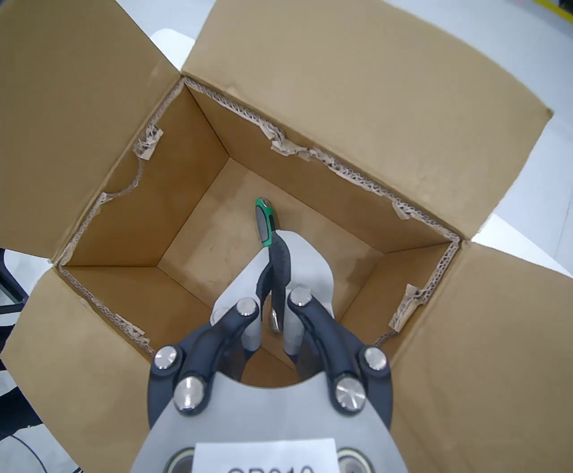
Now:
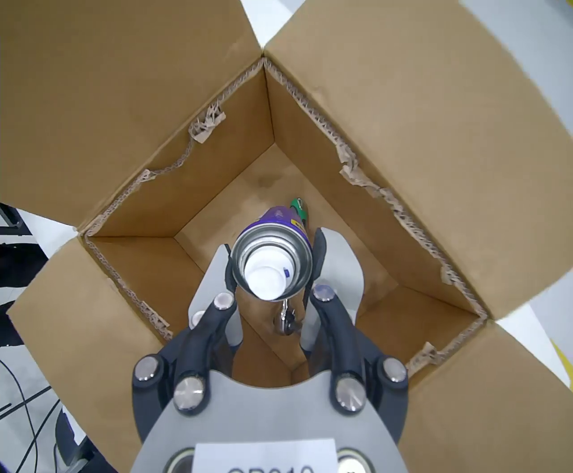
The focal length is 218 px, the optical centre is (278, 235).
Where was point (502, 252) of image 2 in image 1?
[441, 167]
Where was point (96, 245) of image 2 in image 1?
[70, 272]
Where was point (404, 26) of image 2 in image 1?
[283, 12]
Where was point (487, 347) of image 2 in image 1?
[468, 268]
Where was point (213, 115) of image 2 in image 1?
[151, 134]
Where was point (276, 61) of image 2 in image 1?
[193, 76]
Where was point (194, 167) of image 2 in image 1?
[153, 188]
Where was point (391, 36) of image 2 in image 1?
[275, 24]
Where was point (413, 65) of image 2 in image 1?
[300, 39]
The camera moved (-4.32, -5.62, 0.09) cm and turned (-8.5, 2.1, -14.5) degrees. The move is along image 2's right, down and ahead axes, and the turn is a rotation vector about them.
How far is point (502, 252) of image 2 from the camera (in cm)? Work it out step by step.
In image 1: (441, 167)
Lens distortion: too large to triangulate
Estimated depth ≈ 15.7 cm
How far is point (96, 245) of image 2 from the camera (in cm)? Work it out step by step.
In image 1: (70, 272)
Lens distortion: too large to triangulate
Estimated depth ≈ 20.0 cm
